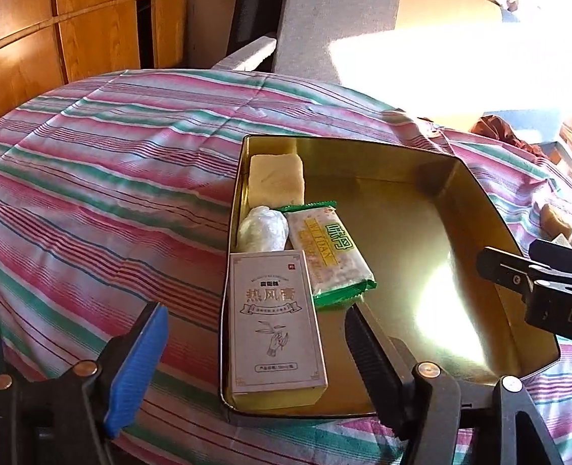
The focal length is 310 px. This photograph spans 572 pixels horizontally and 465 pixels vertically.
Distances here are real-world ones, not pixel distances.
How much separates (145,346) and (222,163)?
30.5 cm

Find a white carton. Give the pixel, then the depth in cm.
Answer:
[276,322], 17.6 cm

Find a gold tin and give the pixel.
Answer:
(435, 193)

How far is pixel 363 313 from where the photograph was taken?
0.338 ft

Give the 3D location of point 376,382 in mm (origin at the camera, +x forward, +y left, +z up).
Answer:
(84, -28, -46)

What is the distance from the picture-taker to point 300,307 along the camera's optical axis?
184 mm

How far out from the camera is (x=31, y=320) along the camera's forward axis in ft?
0.621

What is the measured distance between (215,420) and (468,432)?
0.637 ft

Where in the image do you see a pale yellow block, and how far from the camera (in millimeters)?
(277, 179), 300 millimeters

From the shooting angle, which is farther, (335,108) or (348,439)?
(335,108)

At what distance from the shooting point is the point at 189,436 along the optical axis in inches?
6.51

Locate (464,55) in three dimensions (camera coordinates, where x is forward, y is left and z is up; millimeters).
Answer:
(787, -614, 574)

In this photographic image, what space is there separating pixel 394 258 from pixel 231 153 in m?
0.233

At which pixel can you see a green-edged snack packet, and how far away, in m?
(331,257), 0.255 m

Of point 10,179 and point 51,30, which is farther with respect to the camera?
point 51,30

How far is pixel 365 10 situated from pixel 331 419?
1.069m

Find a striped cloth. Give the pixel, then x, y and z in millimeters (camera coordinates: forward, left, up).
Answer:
[81, 173], at (324, 255, 74)

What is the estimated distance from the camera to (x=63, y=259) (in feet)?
0.783

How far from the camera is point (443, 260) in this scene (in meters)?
0.298

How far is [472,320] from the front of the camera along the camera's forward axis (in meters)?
0.251

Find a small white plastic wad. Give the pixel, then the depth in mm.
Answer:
[263,230], 250 mm

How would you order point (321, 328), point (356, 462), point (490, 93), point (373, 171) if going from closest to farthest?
1. point (356, 462)
2. point (321, 328)
3. point (373, 171)
4. point (490, 93)

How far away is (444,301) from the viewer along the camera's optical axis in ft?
0.864
